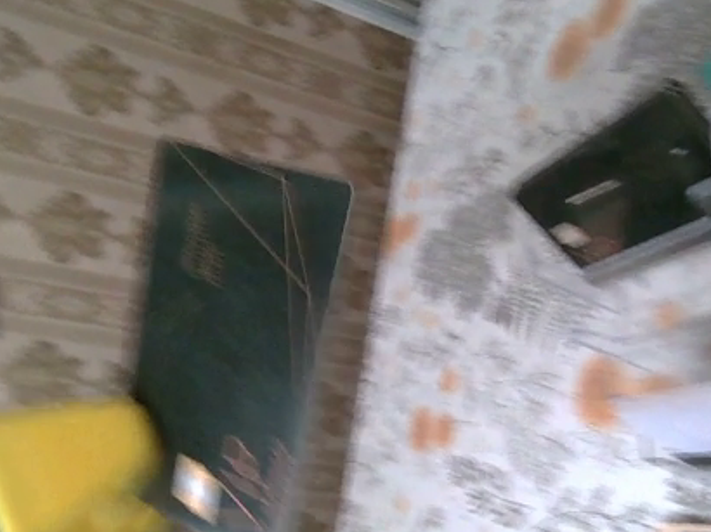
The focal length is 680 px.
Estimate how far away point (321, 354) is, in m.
0.135
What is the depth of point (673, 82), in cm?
20.2
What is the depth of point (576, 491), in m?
0.378
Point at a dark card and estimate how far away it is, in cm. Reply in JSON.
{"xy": [238, 359], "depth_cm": 14.3}
